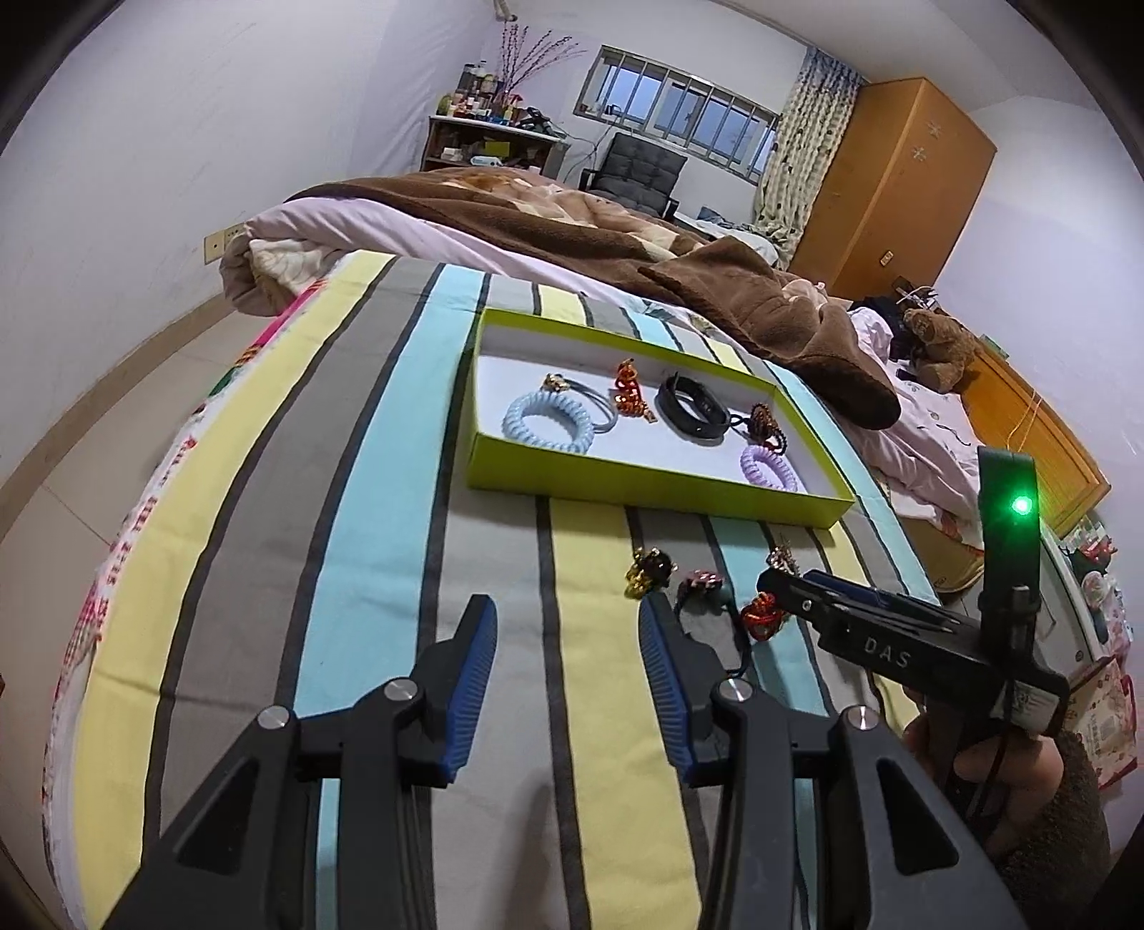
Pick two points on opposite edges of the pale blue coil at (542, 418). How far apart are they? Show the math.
Actual span: about 5.3 cm
Edge pixels: (505, 413), (593, 426)
Span in the image = sqrt((593 - 505)^2 + (426 - 413)^2) = 89 px
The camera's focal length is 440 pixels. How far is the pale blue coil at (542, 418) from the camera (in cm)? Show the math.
Distance from the camera = focal length * actual span / span in the image = 440 * 5.3 / 89 = 26.2 cm
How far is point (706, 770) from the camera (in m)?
0.065
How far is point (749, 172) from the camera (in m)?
2.013
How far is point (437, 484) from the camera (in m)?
0.213
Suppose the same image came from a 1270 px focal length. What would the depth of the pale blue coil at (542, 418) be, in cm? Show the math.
Distance from the camera = focal length * actual span / span in the image = 1270 * 5.3 / 89 = 75.6 cm
